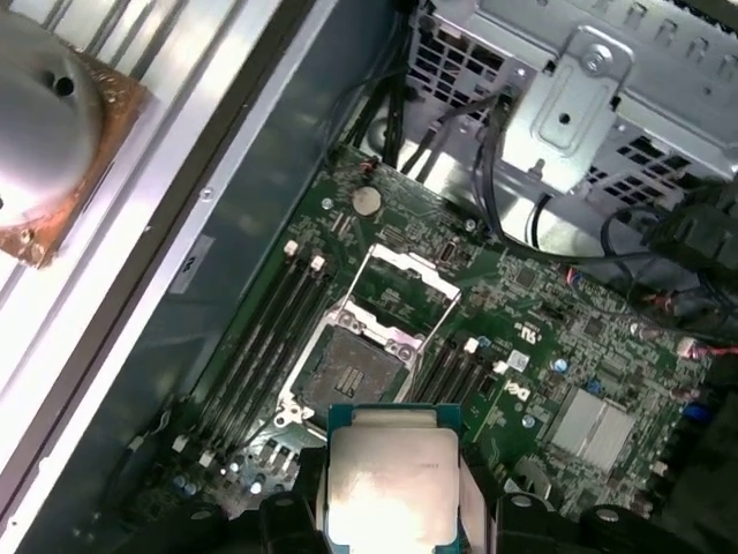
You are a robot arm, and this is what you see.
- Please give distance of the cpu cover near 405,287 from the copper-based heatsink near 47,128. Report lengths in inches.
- Close to 10.0 inches.
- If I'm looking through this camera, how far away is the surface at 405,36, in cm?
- It's roughly 29.7 centimeters from the lens.
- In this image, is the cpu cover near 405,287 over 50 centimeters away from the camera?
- No
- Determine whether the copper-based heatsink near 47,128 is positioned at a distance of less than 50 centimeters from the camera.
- Yes
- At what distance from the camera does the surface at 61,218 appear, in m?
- The depth is 0.332 meters.
